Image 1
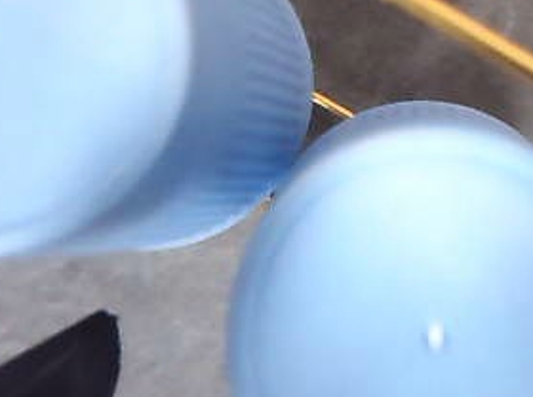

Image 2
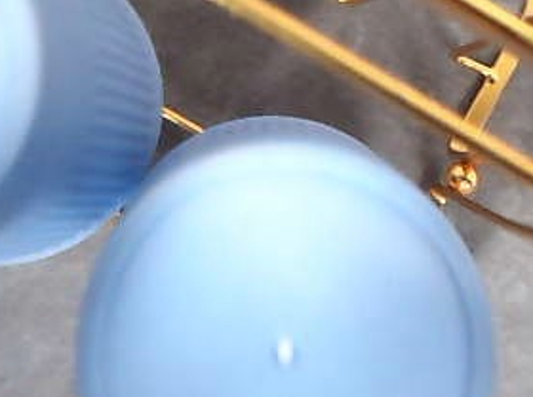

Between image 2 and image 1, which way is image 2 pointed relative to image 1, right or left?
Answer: Right
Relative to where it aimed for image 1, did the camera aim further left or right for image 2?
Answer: Right
